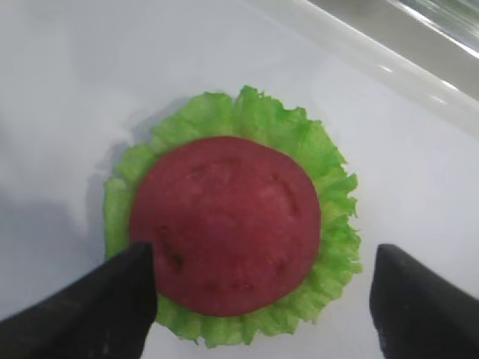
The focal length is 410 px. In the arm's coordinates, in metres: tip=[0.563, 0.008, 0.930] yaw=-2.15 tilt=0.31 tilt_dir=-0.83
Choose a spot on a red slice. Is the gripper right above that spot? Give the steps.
Red slice: at (227, 210)
Where the gripper would land: (255, 240)
Error right in the image ≈ -0.011 m
Error up in the image ≈ 0.013 m
Image right, in the arm's axes = (cos(yaw), sin(yaw)) = (cos(-2.15), sin(-2.15)) = (-0.547, -0.837)
Image up, in the arm's axes = (-sin(yaw), cos(yaw)) = (0.837, -0.547)
Move = error right × image right + error up × image up = -0.011 × (-0.547, -0.837) + 0.013 × (0.837, -0.547) = (0.017, 0.002) m
New position = tip + move = (0.563, 0.008) + (0.017, 0.002) = (0.580, 0.010) m
Length of the move = √(0.017² + 0.002²) = 0.017 m
Lined up (within 0.02 m)? 0.017 < 0.02, so yes
